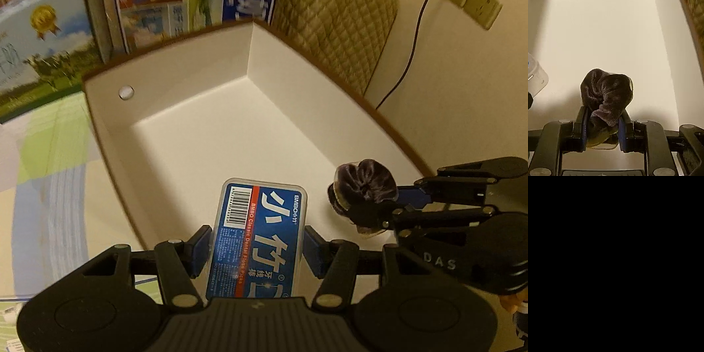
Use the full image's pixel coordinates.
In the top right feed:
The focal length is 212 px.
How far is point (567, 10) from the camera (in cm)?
36.2
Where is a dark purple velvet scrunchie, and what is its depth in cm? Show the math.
Location: (607, 95)
Endpoints: (604, 71), (612, 134)
Apparent span = √((612 - 604)² + (134 - 71)²) = 64 px
True span ≈ 4.1 cm
Distance = focal length × true span / apparent span = 212 × 4.1 / 64 = 13.6 cm
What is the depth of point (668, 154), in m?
0.067
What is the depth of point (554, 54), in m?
0.316
